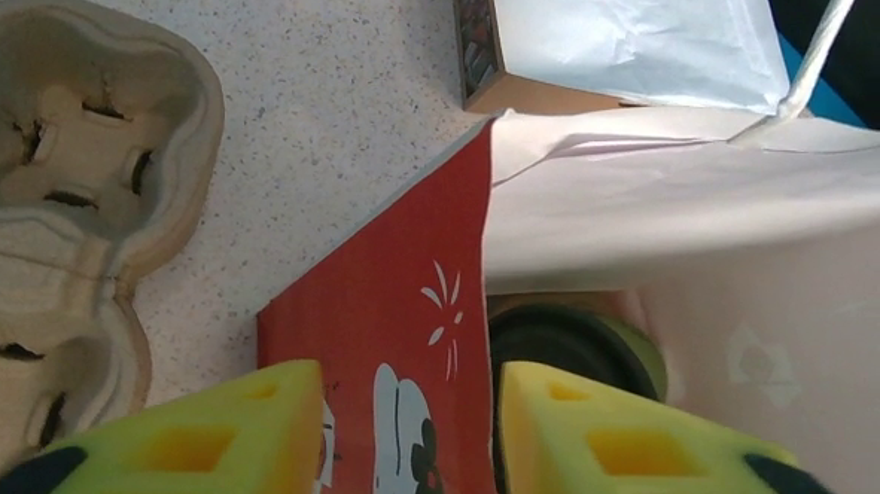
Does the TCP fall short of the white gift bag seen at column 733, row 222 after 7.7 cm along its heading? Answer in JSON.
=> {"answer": true}
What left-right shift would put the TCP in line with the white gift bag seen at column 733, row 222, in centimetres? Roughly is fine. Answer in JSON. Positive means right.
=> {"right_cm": 11}
